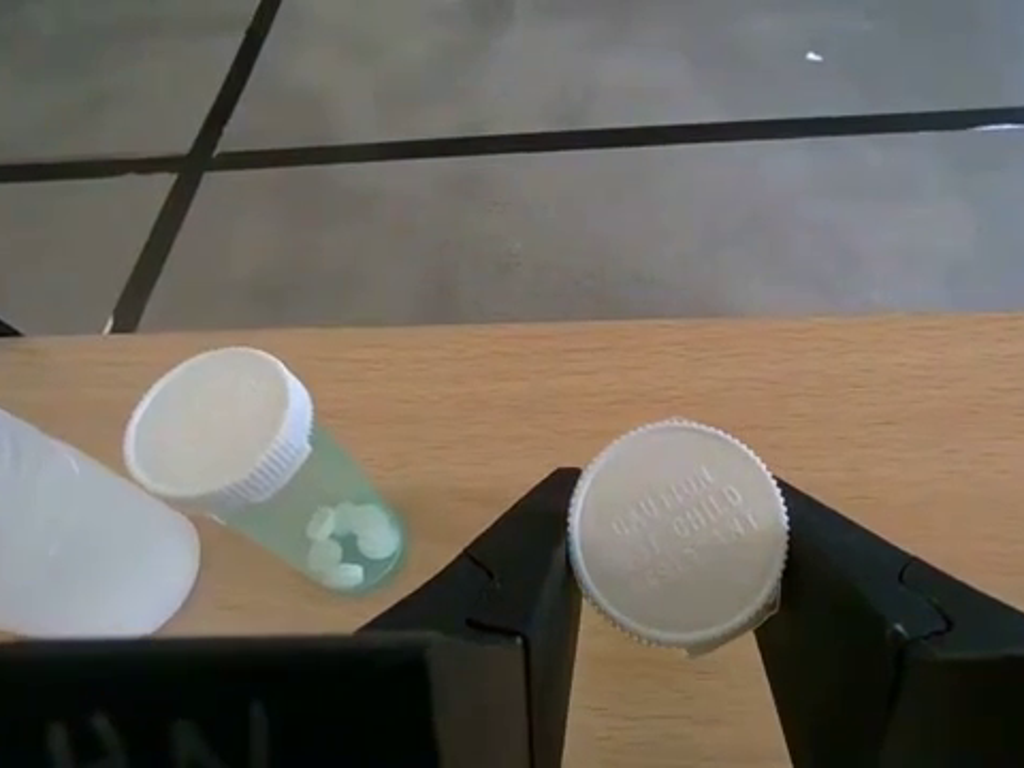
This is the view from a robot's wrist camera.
If a caption for this image read 'the frosted white bottle @ (16, 542) is on the right, the green-tinted bottle @ (259, 461) is on the left', would the caption contain an error? Answer in JSON.
Answer: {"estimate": "yes"}
What sign is the green-tinted bottle @ (259, 461)'s horizontal offset from centre if rightward counts as positive, negative or positive? Answer in JSON.
Answer: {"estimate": "negative"}
Sliding the frosted white bottle @ (16, 542) straight sideways in the image until it meets the ribbed cap @ (592, 560), which direction would it travel: right or left? Answer in JSON.
Answer: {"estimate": "right"}
